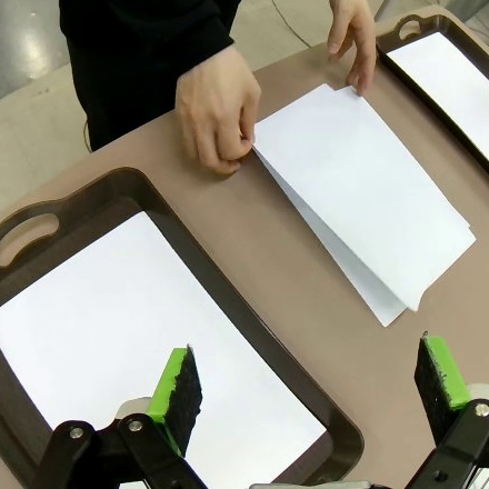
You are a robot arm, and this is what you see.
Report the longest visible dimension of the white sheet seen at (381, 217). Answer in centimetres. 30 centimetres
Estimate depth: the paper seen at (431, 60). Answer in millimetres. 670 millimetres
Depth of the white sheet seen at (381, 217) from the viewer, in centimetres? 50 centimetres
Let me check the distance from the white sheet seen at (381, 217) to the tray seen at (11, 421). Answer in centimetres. 48 centimetres
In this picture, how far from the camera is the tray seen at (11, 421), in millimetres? 286 millimetres
